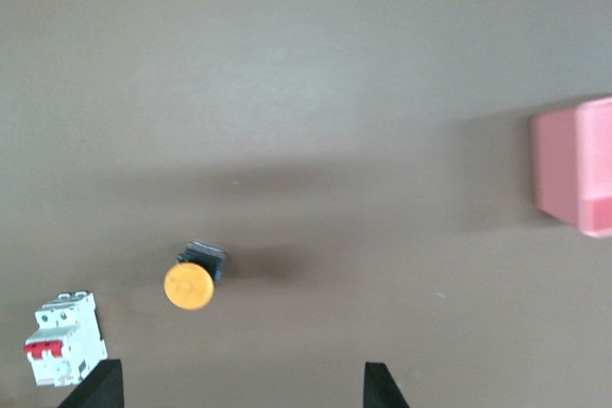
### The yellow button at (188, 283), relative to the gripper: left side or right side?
Left

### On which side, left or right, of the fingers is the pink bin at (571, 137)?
Right

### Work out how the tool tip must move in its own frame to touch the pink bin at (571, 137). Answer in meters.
0.254m to the right / 0.110m up / 0.180m forward

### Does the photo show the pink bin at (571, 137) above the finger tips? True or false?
True

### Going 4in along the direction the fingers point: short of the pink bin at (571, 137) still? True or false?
True

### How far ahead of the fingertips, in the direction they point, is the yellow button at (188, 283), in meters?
0.166m

